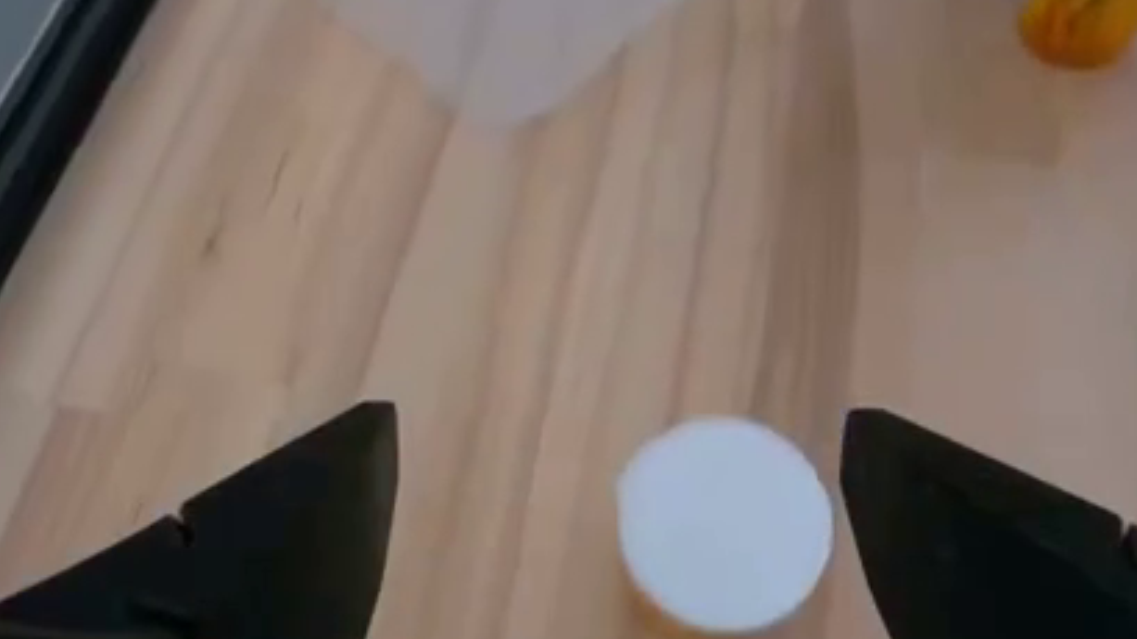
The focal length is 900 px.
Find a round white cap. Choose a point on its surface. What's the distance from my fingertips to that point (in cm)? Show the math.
Where the fingertips would meet: at (640, 458), depth ≈ 11.0 cm
Round white cap: at (726, 512), depth ≈ 18.8 cm
Ahead = object depth - fingertip depth = 18.8 - 11.0 = 7.8 cm
Right of the fingertips ≈ 2.5 cm
Down from the fingertips ≈ 2.5 cm
Distance = sqrt(ahead^2 + right^2 + down^2) = sqrt(7.8^2 + 2.5^2 + 2.5^2) = 8.6 cm
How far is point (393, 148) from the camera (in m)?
0.31
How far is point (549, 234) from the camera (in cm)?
29.5
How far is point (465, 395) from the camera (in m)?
0.27
